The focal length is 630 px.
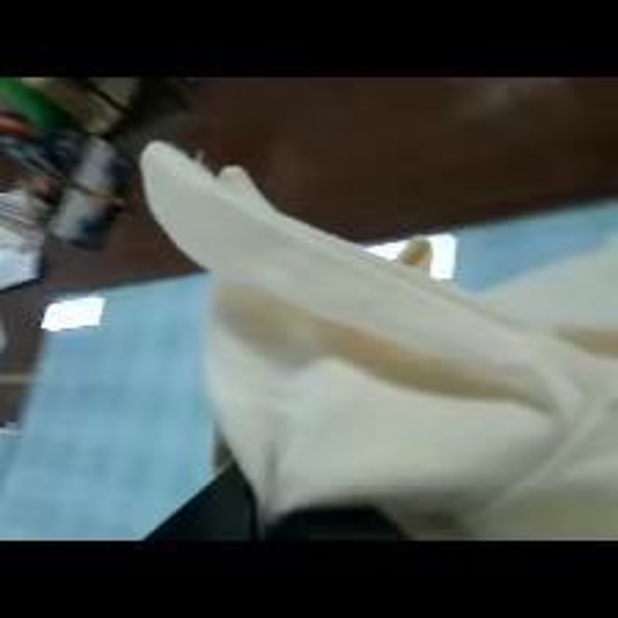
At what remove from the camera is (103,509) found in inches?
25.47

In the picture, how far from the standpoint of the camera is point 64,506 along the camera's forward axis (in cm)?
68.9

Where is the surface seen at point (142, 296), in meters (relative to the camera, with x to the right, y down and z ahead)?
(-0.151, -0.056, 0.760)

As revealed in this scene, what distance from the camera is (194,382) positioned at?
0.631 metres

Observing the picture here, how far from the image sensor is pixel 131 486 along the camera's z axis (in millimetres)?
633

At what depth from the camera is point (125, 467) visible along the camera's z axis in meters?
0.649

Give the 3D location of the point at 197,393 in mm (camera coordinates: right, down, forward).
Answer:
(-70, 49, 621)

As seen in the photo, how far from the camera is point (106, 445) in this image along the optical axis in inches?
26.89

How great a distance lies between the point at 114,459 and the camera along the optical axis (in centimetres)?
66.6

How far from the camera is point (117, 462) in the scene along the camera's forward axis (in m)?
0.661

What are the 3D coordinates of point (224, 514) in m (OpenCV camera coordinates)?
(-0.010, 0.039, 0.143)

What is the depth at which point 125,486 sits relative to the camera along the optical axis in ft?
2.096
